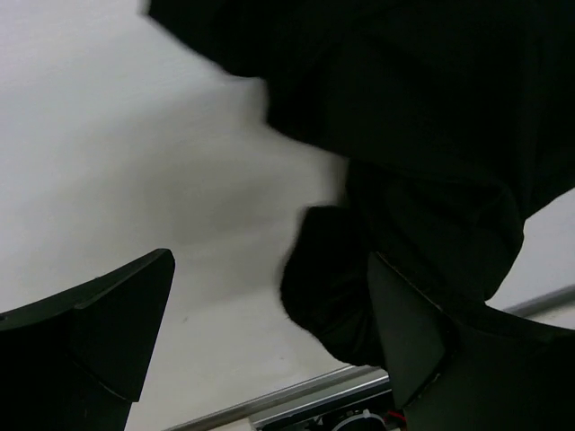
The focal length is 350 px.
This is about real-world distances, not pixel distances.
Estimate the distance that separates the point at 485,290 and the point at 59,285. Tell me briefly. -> 30.7 cm or so.
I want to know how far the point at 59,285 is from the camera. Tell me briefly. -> Its depth is about 24.9 cm.
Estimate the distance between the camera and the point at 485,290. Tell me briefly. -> I'd estimate 25.5 cm.
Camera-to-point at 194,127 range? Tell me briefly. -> Depth: 20.9 cm.
